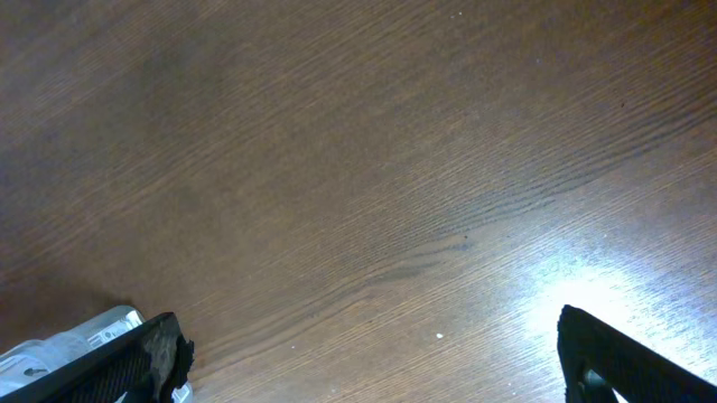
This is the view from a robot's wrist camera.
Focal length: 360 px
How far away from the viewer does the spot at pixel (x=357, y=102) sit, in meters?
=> I'd estimate 0.299 meters.
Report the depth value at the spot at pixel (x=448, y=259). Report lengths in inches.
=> Maybe 12.2 inches.
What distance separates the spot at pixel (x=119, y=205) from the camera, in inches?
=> Maybe 12.7 inches.
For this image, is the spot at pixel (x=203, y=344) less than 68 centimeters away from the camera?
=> Yep.
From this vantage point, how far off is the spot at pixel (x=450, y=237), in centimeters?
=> Its depth is about 30.8 centimeters.
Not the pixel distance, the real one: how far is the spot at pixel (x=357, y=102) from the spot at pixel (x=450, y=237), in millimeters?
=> Looks like 137 millimeters.
